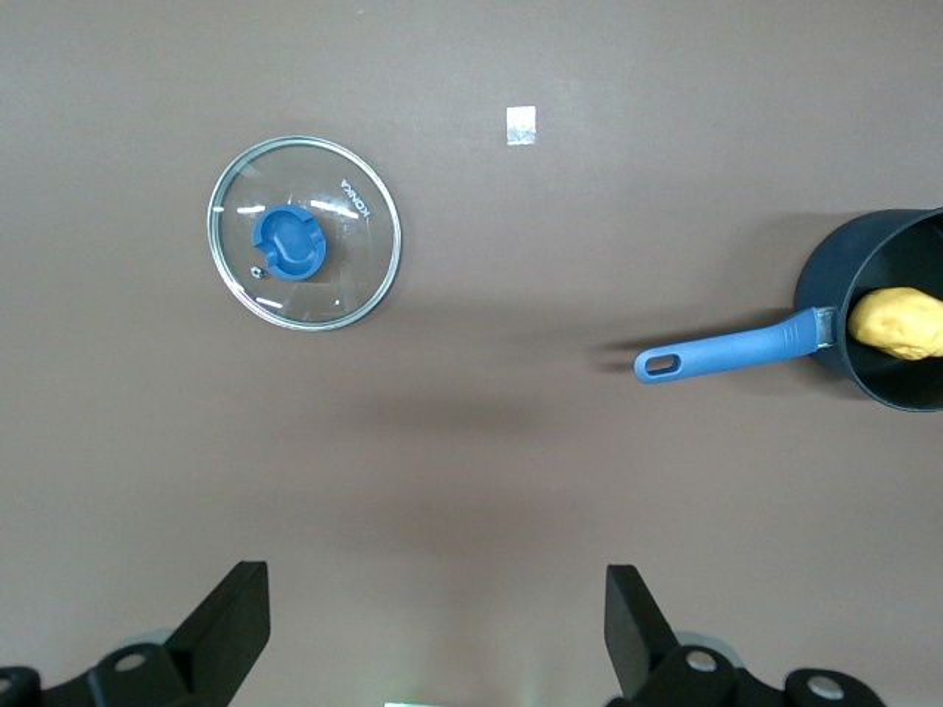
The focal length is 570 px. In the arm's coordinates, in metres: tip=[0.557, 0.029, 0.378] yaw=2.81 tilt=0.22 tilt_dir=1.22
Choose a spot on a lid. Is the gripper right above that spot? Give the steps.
Lid: at (305, 251)
Spot straight below the gripper: (465, 300)
Error right in the picture ~ -0.129 m
Error up in the picture ~ 0.055 m
Picture right, in the arm's axes = (cos(yaw), sin(yaw)) = (cos(2.81), sin(2.81)) = (-0.946, 0.326)
Picture up, in the arm's axes = (-sin(yaw), cos(yaw)) = (-0.326, -0.946)
Move = error right * picture right + error up * picture up = -0.129 * (-0.946, 0.326) + 0.055 * (-0.326, -0.946) = (0.104, -0.094) m
Target = tip + move = (0.557, 0.029) + (0.104, -0.094) = (0.661, -0.065) m
Length of the move = sqrt(0.104**2 + (-0.094)**2) = 0.140 m
Lined up (within 0.02 m)? 0.140 >= 0.02, so no
